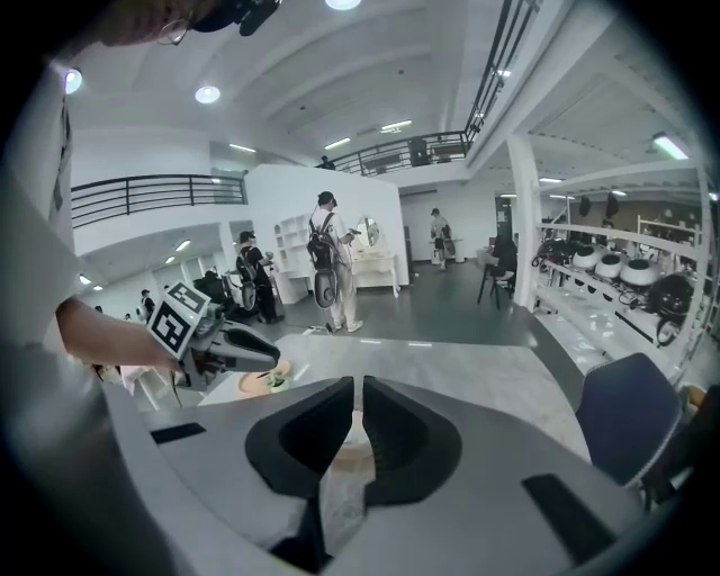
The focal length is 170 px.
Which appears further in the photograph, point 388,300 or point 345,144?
point 345,144

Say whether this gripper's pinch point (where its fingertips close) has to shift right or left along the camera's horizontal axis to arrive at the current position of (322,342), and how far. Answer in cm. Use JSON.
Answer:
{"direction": "left", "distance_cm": 18.1}

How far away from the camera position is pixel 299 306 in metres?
3.462

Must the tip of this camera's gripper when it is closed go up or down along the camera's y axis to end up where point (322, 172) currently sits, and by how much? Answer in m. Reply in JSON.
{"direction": "up", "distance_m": 2.448}

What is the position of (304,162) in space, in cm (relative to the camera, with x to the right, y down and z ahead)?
(-217.1, -497.8, 552.9)

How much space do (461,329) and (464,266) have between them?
340.8cm

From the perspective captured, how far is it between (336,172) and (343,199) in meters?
0.575

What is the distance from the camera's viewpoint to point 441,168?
3.504m

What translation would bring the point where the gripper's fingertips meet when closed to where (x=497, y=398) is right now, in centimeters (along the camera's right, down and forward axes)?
(40.2, 25.9, 25.1)

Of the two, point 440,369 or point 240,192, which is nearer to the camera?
point 440,369

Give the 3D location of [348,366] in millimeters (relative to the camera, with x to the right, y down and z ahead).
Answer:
(-47, 298, 634)

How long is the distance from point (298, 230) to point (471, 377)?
3757 mm

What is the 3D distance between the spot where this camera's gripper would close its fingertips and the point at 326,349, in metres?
0.703

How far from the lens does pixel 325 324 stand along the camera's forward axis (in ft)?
8.327

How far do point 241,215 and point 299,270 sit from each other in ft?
7.298

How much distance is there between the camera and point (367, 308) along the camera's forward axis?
285.9 centimetres

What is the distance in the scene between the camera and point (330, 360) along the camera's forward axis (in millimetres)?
680

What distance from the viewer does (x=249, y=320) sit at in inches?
124.13

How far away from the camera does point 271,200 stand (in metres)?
3.477

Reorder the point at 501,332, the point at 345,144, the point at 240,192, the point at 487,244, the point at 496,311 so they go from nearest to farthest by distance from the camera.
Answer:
the point at 501,332 < the point at 496,311 < the point at 240,192 < the point at 487,244 < the point at 345,144

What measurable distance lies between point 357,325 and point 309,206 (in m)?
2.700

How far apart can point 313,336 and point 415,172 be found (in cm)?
463.2

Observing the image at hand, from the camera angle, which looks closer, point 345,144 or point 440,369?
point 440,369

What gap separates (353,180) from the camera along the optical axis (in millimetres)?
2948

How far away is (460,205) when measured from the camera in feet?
14.589

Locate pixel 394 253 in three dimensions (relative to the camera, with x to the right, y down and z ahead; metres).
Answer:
(0.671, -0.719, 3.254)

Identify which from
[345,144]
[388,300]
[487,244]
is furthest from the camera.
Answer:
[345,144]
